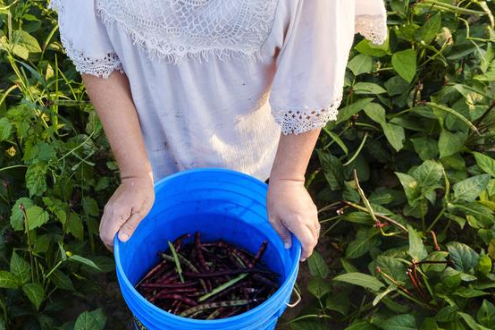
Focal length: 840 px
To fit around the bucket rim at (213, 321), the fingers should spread 0.3m.
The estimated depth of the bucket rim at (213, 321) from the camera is 1.3m.
